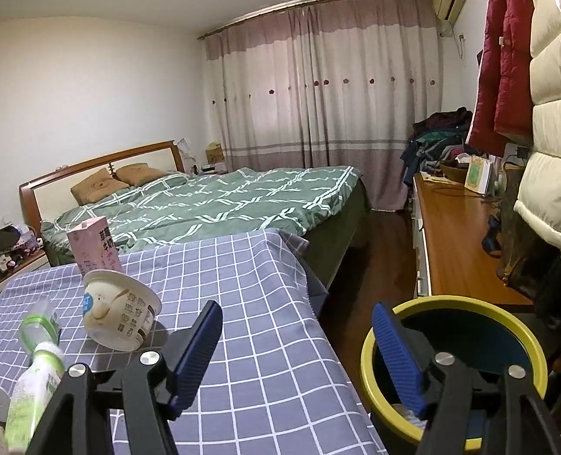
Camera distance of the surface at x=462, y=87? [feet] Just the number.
6.5
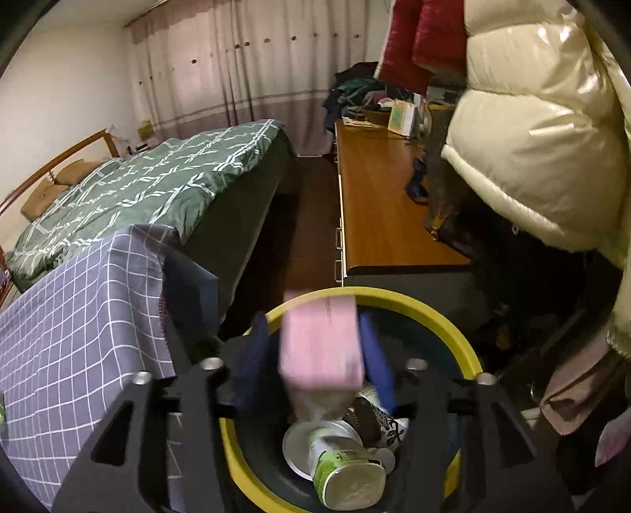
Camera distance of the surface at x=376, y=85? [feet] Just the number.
4.8
